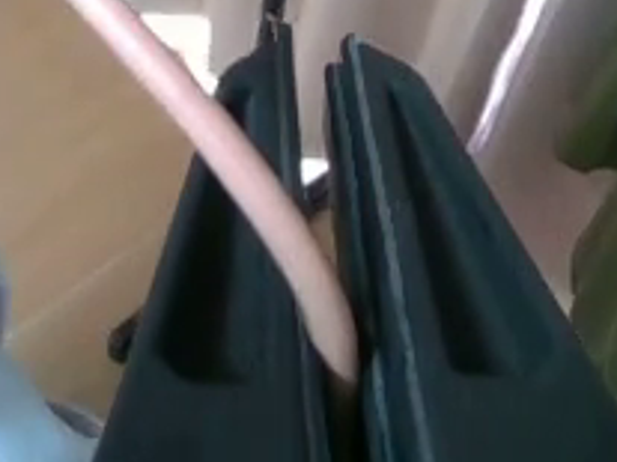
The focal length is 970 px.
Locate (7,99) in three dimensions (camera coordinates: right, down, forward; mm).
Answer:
(-435, -189, 1375)

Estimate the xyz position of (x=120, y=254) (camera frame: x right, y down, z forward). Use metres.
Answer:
(-0.244, 0.029, 1.264)

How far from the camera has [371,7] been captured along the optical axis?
1077 millimetres

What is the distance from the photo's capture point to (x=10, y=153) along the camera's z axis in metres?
1.326

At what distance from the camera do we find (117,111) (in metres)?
1.379

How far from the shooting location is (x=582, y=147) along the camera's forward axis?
86.8cm

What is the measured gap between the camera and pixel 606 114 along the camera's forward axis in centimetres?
82.4

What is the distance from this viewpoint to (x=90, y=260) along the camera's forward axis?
125.4cm

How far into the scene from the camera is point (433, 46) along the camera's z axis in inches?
40.38

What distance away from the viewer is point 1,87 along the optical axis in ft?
4.538

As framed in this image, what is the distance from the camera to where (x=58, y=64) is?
1416mm

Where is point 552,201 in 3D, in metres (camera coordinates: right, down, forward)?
(0.260, -0.034, 1.067)
